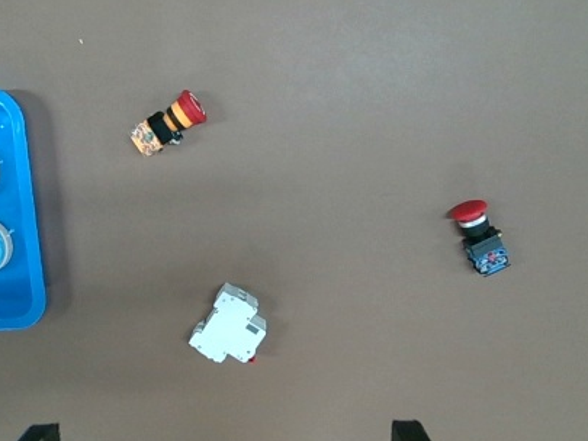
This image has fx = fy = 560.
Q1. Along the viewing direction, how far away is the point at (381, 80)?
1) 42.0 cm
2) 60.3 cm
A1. 2

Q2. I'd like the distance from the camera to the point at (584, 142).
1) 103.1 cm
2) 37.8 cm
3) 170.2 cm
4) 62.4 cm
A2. 4

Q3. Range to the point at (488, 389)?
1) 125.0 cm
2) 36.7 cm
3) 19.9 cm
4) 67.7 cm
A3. 4

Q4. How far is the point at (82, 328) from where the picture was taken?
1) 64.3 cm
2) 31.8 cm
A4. 1

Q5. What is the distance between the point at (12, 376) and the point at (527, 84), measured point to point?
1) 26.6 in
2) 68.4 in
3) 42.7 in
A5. 1

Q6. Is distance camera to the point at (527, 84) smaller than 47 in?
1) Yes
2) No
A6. 1

